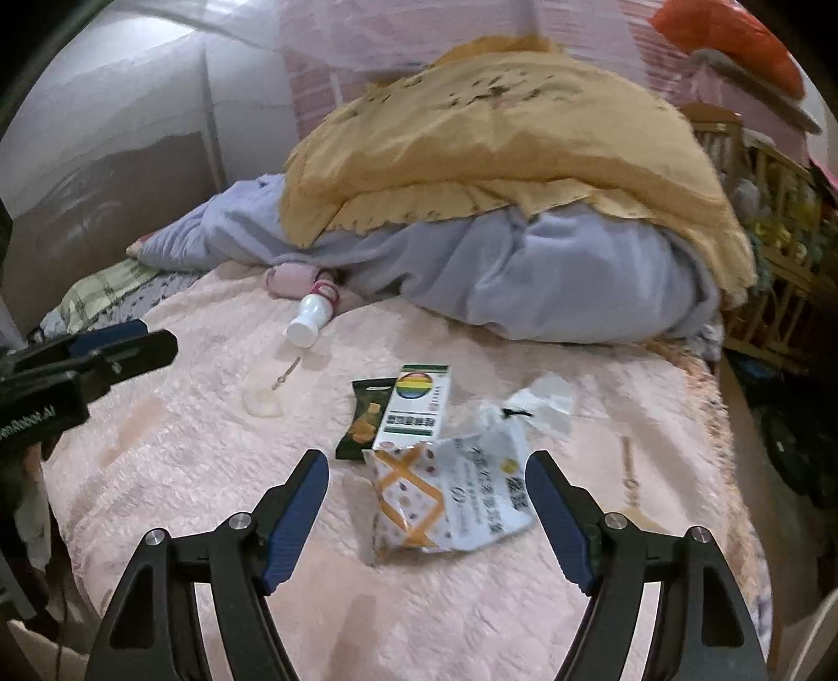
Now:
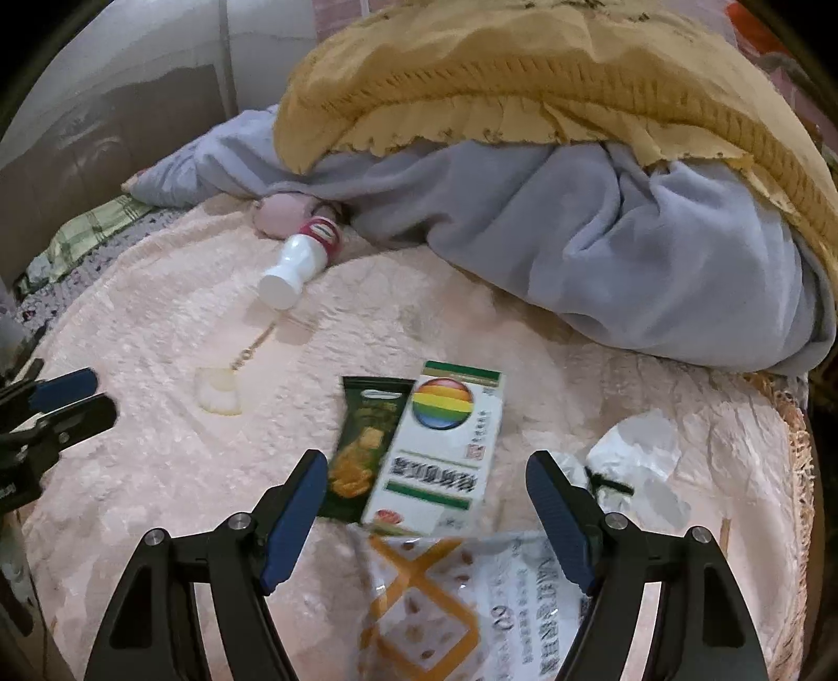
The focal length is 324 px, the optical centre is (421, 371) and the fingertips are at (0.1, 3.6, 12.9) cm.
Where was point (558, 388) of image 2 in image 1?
[492, 374]
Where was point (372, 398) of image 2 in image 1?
[372, 390]
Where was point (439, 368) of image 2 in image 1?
[411, 367]
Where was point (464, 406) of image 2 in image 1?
[427, 385]
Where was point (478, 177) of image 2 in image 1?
[428, 245]
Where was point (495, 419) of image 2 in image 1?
[445, 390]
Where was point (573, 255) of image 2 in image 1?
[481, 288]
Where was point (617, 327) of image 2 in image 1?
[513, 326]
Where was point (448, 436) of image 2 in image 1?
[418, 401]
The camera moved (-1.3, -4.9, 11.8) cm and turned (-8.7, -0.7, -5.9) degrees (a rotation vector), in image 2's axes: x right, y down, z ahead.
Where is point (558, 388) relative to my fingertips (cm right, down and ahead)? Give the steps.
In image 1: (492, 374)
Lens distortion: too large to triangulate
Depth by eye ≈ 19.7 cm
Right of the camera ≈ 8.9 cm
Down from the camera ≈ 1.2 cm
From the fingertips = (right, down, depth) - fingertips = (8.9, 1.2, 19.7) - (0.1, 3.6, 12.9) = (8.8, -2.4, 6.8) cm
Would the fingertips close on that exact spot? no
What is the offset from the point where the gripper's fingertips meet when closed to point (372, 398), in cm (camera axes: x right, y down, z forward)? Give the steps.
In image 1: (372, 390)
Lens distortion: small
Without the rotation = (372, 390) rotated by (8.7, 0.7, 5.9) degrees = (377, 336)
Parallax in y = 336 - 398 = -62 px
Pixels from centre = 336 - 371 = -35 px
Depth = (focal length · move down - pixels from centre · move ahead) / parallax = (324 · (-4.9) - (-35) · 11.8) / (-62) = (-1587.6 - (-413)) / (-62) = -1174.6 / (-62) = 18.9 cm
Right of the camera = (x - centre x) · depth / focal length = (372 - 421) · 18.9 / 324 = -2.9 cm
Down from the camera = (y - centre y) · depth / focal length = (398 - 371) · 18.9 / 324 = 1.6 cm
From the fingertips = (right, down, depth) - fingertips = (-2.9, 1.6, 18.9) - (0.1, 3.6, 12.9) = (-3.0, -2.0, 6.0) cm
Would the fingertips close on that exact spot? no
